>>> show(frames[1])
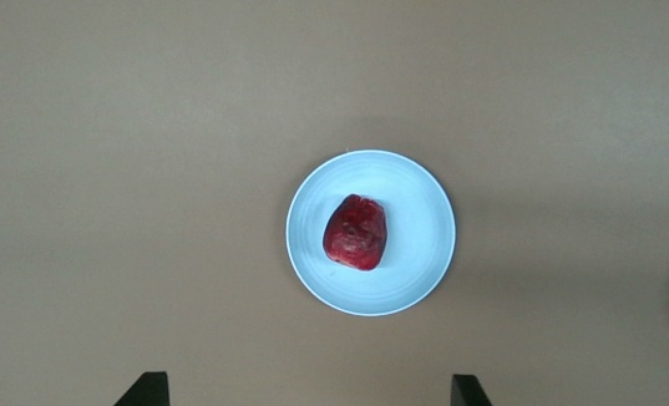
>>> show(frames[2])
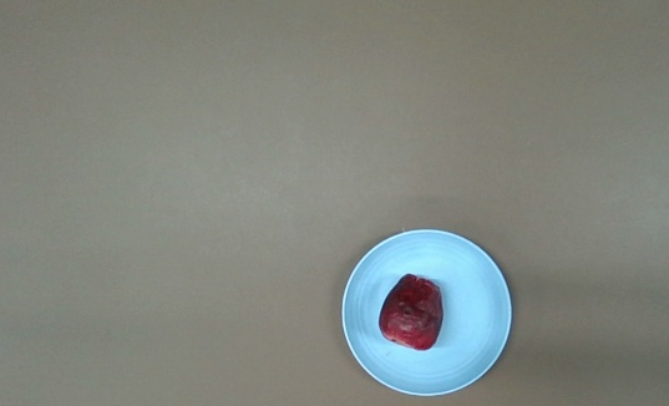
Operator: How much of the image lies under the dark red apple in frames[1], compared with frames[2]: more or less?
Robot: more
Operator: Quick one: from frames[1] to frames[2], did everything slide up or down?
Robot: down
